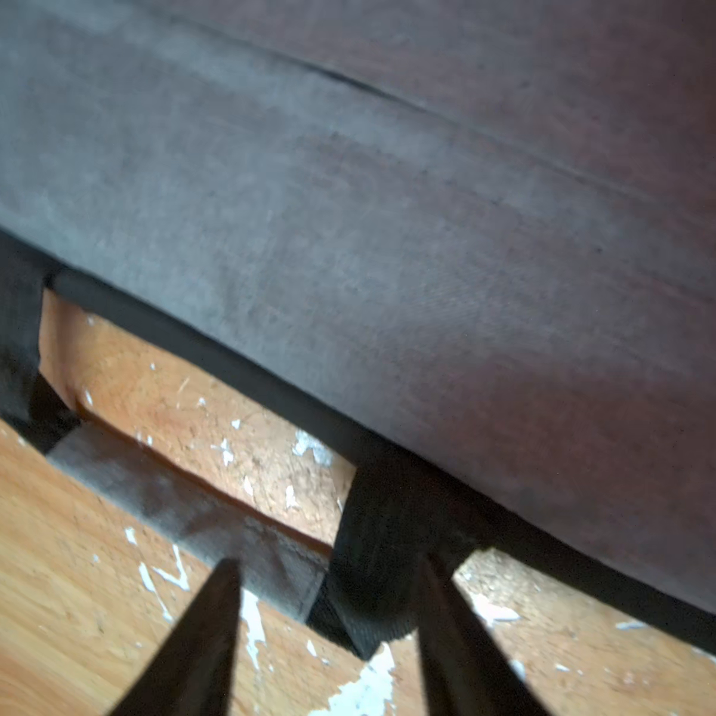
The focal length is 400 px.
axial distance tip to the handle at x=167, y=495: 4.2 cm
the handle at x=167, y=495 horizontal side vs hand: left
